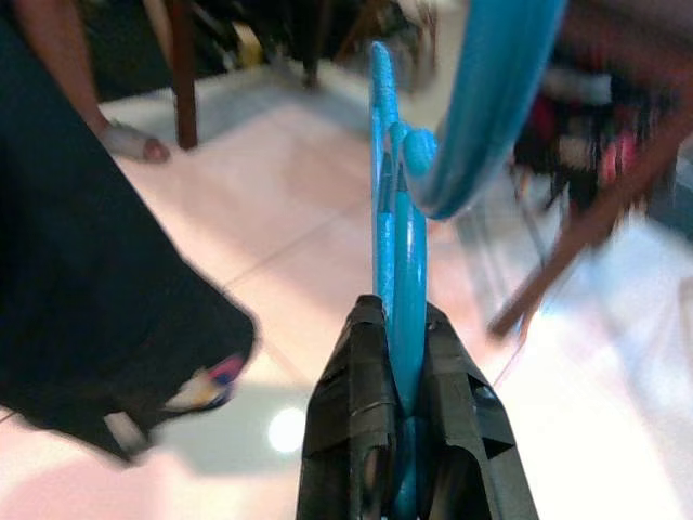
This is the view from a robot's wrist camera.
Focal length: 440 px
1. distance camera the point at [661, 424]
945 millimetres.
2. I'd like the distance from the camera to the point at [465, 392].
70 millimetres.
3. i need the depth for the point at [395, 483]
67 millimetres.
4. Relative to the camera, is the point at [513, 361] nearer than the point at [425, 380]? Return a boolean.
False
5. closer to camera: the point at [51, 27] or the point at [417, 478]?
The point at [417, 478].
